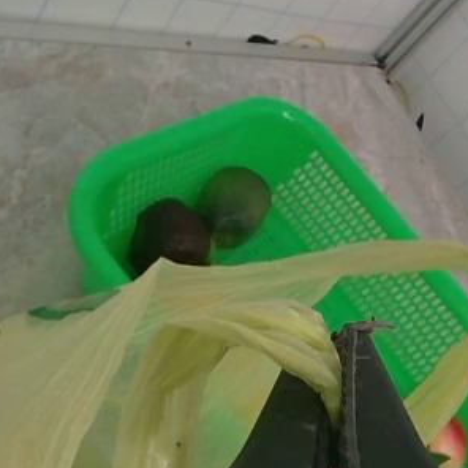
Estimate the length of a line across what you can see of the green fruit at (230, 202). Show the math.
Real size ≈ 5.6 cm
Edge pixels: (209, 181), (257, 229)
Size in pixels = √((257 - 209)² + (229 - 181)²) = 68 px
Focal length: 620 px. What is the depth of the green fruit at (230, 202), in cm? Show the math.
Distance from the camera = focal length · real size / size in pixels = 620 · 5.6 / 68 = 51.1 cm
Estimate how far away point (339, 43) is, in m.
0.899
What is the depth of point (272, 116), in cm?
54.0
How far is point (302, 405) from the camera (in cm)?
6.9
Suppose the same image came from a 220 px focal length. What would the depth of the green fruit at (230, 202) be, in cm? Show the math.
Distance from the camera = focal length · real size / size in pixels = 220 · 5.6 / 68 = 18.1 cm
